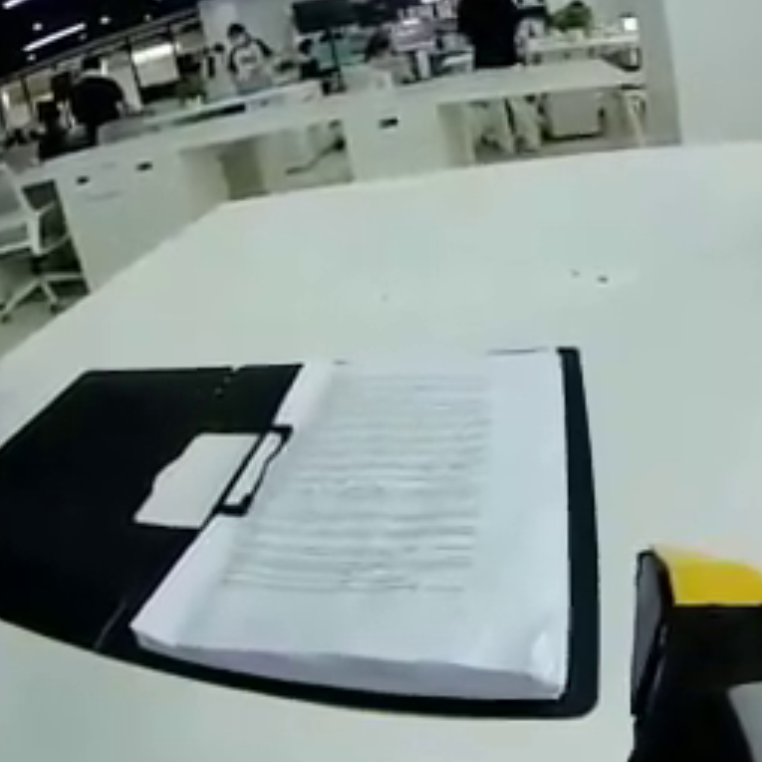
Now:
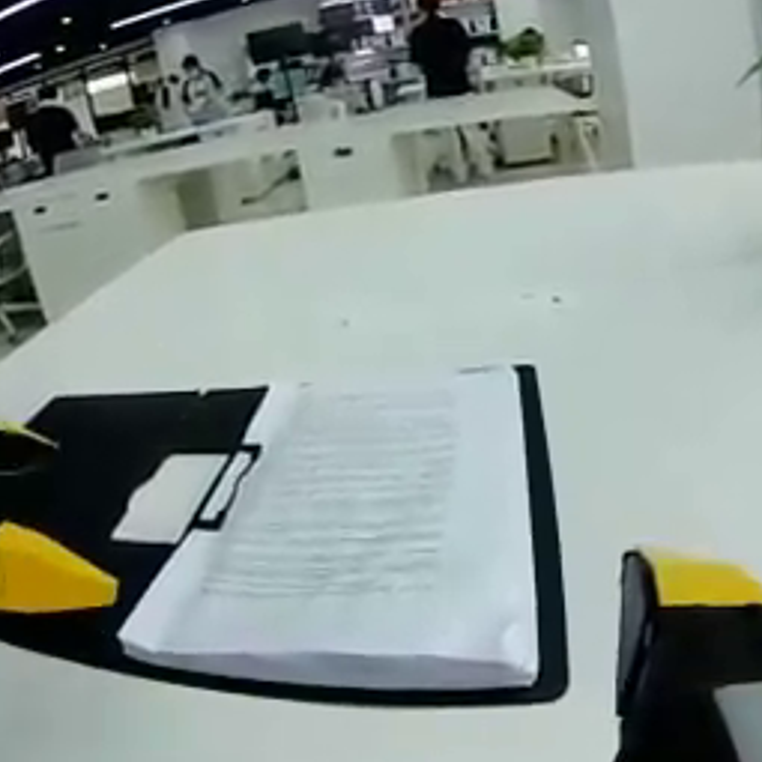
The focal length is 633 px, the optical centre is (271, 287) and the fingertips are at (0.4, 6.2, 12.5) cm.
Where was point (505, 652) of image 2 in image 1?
[534, 662]
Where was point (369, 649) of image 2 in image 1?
[391, 652]
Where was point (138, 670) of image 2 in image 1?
[154, 663]
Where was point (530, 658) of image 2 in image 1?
[559, 670]
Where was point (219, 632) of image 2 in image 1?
[238, 626]
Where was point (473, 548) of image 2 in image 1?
[506, 545]
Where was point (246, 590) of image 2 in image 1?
[267, 582]
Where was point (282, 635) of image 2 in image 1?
[302, 632]
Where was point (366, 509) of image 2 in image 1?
[396, 499]
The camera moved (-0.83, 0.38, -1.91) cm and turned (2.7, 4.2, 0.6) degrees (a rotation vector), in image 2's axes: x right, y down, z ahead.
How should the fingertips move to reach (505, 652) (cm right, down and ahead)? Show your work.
Match in image 1: (534, 662)
Lens distortion: too large to triangulate
Depth ≈ 23.5 cm
Right of the camera ≈ 10.5 cm
Down from the camera ≈ 16.3 cm
From the fingertips = (right, down, depth) - fingertips = (10.5, 16.3, 23.5) - (0.4, 6.2, 12.5) = (10.1, 10.1, 11.0) cm
Would closing now pinch that exact spot? no
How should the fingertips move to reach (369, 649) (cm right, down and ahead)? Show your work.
Match in image 1: (391, 652)
Lens distortion: large, but it mostly cancels out here
Corrected for the turn = (391, 652) rotated by (-2.7, -4.2, -0.6) degrees = (350, 687)
Parallax in y = 687 - 649 = 38 px
Pixels from centre = 687 - 287 = 400 px
Depth = (focal length · move down - pixels from centre · move ahead) / parallax = (633 · 0.38 - 400 · (-1.91)) / 38 = (240.54 - (-764)) / 38 = 1004.54 / 38 = 26.4 cm
Right of the camera ≈ 4.6 cm
Down from the camera ≈ 17.3 cm
From the fingertips = (right, down, depth) - fingertips = (4.6, 17.3, 26.4) - (0.4, 6.2, 12.5) = (4.2, 11.1, 13.9) cm
Would closing now pinch that exact spot? no
